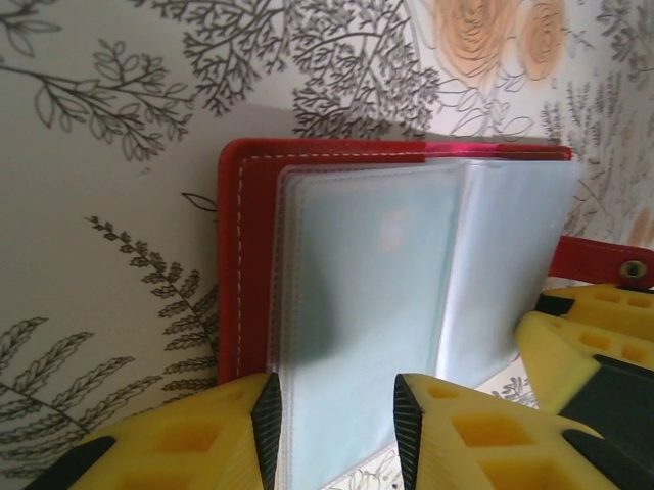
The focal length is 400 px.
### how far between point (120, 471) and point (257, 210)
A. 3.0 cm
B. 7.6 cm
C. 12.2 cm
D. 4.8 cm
D.

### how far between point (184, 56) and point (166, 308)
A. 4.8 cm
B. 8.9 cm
A.

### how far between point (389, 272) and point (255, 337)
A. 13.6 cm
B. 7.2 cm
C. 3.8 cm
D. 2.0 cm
C.

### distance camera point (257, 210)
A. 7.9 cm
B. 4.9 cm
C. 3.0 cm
A.

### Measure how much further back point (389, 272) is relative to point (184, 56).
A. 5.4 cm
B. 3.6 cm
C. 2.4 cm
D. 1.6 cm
B.

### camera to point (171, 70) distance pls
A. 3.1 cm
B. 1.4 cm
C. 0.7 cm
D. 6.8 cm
D.

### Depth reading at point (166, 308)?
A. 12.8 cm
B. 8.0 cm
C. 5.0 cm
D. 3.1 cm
B.

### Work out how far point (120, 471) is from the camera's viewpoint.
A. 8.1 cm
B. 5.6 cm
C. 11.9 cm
B.

